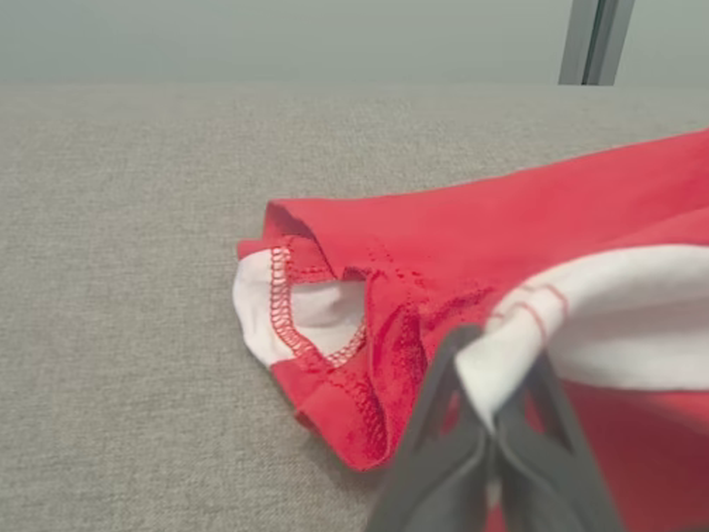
> Is point (37, 121) further back in the scene than point (221, 304)? (yes/no)
yes
> In this image, which is closer: point (502, 268) or point (692, 242)?
point (692, 242)
> Tell me how far into the scene point (9, 511) sits, measured from the camera. Give it in cm. A rough figure will do. Just the number.
17
